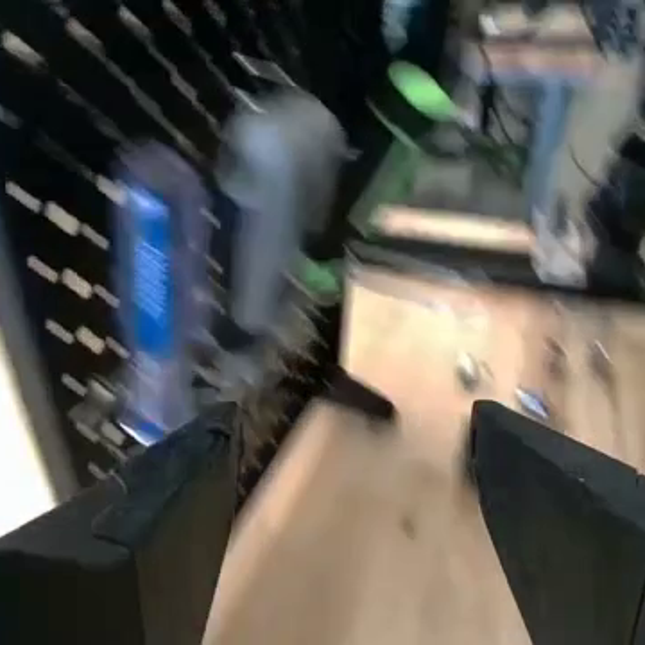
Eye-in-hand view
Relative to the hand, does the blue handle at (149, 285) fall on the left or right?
Left

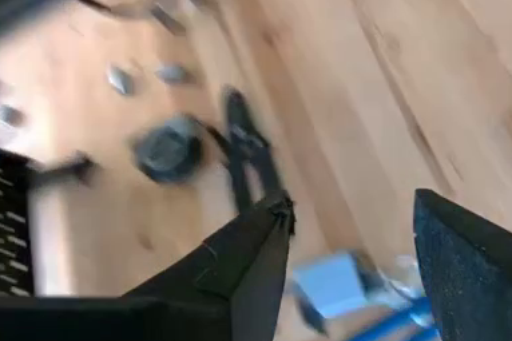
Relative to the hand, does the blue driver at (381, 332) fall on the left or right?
Right

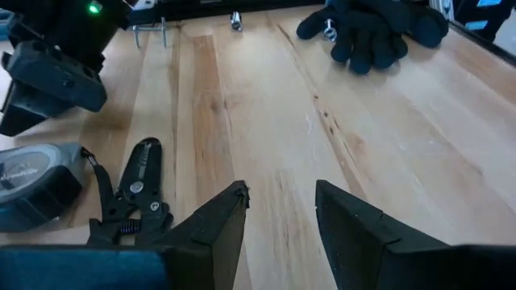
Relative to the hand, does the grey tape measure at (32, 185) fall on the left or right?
Left

